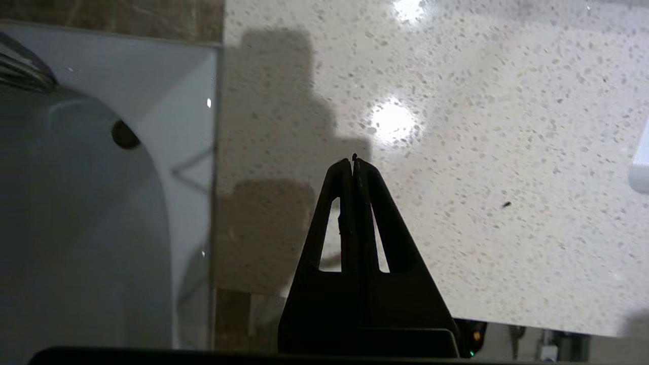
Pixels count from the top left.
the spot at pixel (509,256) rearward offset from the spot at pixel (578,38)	3.7 cm.
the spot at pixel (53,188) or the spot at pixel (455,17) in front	The spot at pixel (455,17).
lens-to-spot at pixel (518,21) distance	23.5 cm.
